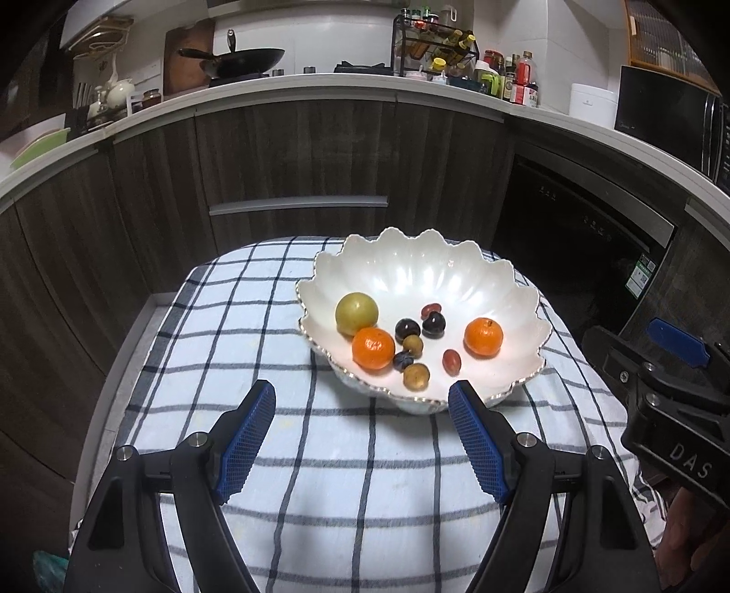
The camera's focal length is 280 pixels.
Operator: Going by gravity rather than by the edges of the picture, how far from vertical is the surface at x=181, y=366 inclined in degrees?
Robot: 90
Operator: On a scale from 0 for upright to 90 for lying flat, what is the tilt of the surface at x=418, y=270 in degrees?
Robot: 44
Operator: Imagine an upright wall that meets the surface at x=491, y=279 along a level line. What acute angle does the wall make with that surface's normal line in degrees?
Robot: 55
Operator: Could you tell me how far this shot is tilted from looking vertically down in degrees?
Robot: 51
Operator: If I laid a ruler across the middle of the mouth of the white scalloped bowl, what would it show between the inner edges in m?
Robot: 0.270
